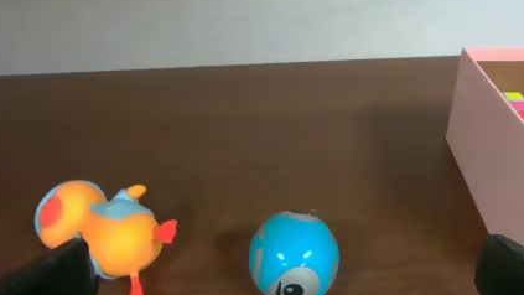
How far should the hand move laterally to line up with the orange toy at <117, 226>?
11.8 cm left.

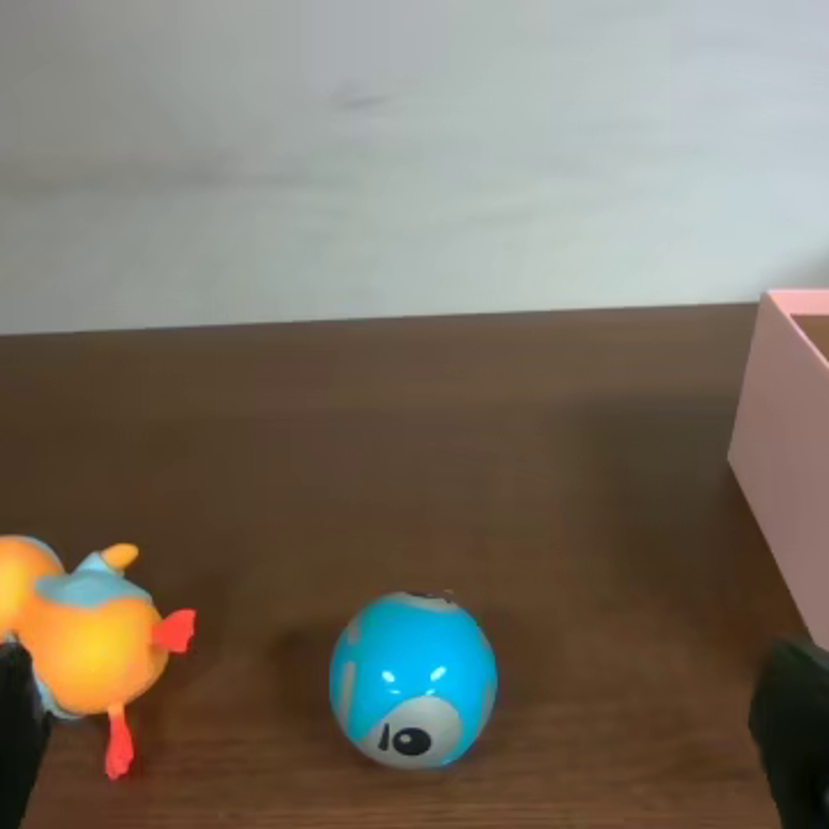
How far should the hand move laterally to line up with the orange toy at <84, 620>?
11.8 cm left.

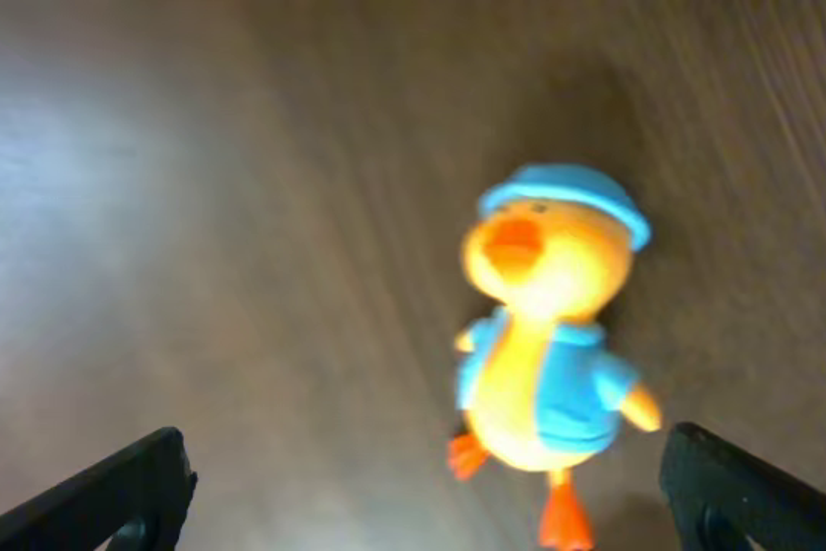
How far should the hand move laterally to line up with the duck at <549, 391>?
3.6 cm right.

